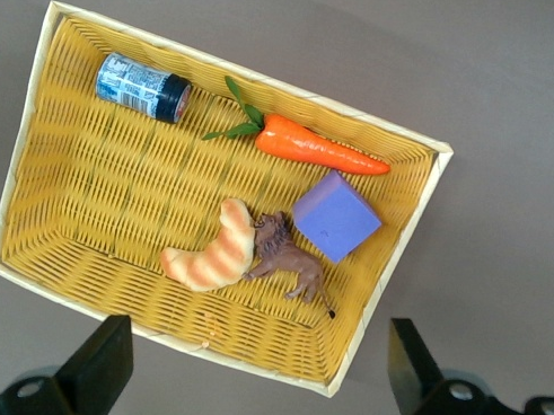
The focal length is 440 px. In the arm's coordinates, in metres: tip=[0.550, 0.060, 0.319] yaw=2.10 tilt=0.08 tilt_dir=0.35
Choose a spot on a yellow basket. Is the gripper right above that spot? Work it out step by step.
Yellow basket: at (108, 184)
Where the gripper would land: (285, 167)
Error right in the image ≈ -0.197 m
Error up in the image ≈ -0.018 m
Image right, in the arm's axes = (cos(yaw), sin(yaw)) = (cos(2.10), sin(2.10)) = (-0.505, 0.863)
Image up, in the arm's axes = (-sin(yaw), cos(yaw)) = (-0.863, -0.505)
Move = error right × image right + error up × image up = -0.197 × (-0.505, 0.863) + (-0.018) × (-0.863, -0.505) = (0.115, -0.161) m
New position = tip + move = (0.550, 0.060) + (0.115, -0.161) = (0.665, -0.101) m
Length of the move = √(0.115² + (-0.161)²) = 0.198 m
Lined up (within 0.02 m)? 0.198 ≥ 0.02, so no
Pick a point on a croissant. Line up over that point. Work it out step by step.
Croissant: at (217, 267)
Where the gripper would land: (285, 167)
Error right in the image ≈ -0.073 m
Error up in the image ≈ -0.102 m
Image right, in the arm's axes = (cos(yaw), sin(yaw)) = (cos(2.10), sin(2.10)) = (-0.505, 0.863)
Image up, in the arm's axes = (-sin(yaw), cos(yaw)) = (-0.863, -0.505)
Move = error right × image right + error up × image up = -0.073 × (-0.505, 0.863) + (-0.102) × (-0.863, -0.505) = (0.125, -0.011) m
New position = tip + move = (0.550, 0.060) + (0.125, -0.011) = (0.675, 0.049) m
Length of the move = √(0.125² + (-0.011)²) = 0.125 m
Already lined up (within 0.02 m)? 0.125 ≥ 0.02, so no
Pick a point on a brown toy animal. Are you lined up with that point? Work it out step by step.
Brown toy animal: at (280, 254)
Where the gripper would land: (285, 167)
Error right in the image ≈ -0.006 m
Error up in the image ≈ -0.089 m
Image right, in the arm's axes = (cos(yaw), sin(yaw)) = (cos(2.10), sin(2.10)) = (-0.505, 0.863)
Image up, in the arm's axes = (-sin(yaw), cos(yaw)) = (-0.863, -0.505)
Move = error right × image right + error up × image up = -0.006 × (-0.505, 0.863) + (-0.089) × (-0.863, -0.505) = (0.080, 0.040) m
New position = tip + move = (0.550, 0.060) + (0.080, 0.040) = (0.630, 0.100) m
Length of the move = √(0.080² + 0.040²) = 0.089 m
Lined up (within 0.02 m)? 0.089 ≥ 0.02, so no
